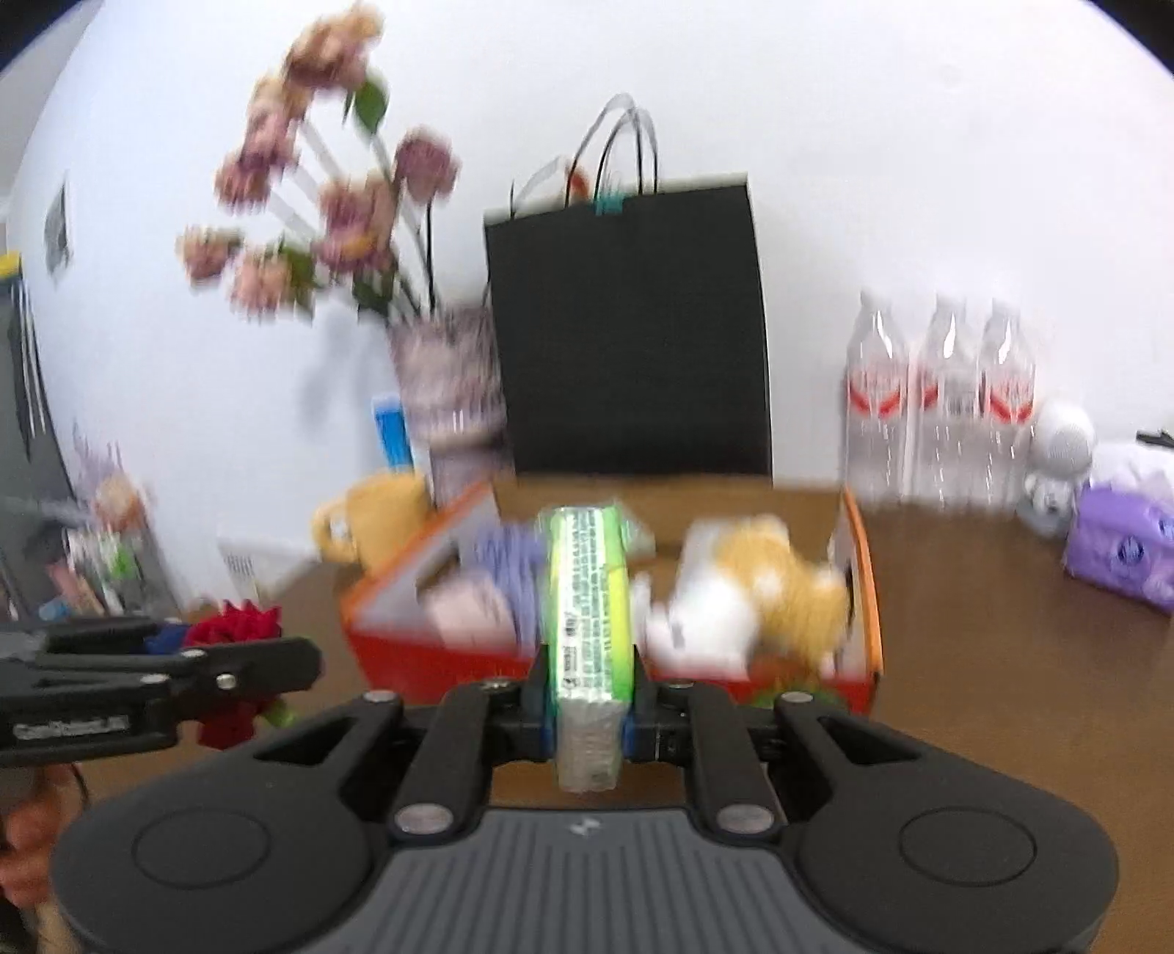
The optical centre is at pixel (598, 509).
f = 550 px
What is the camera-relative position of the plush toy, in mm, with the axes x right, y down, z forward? (103, 34, 308)
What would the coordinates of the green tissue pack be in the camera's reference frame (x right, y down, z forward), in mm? (0, 13, 121)
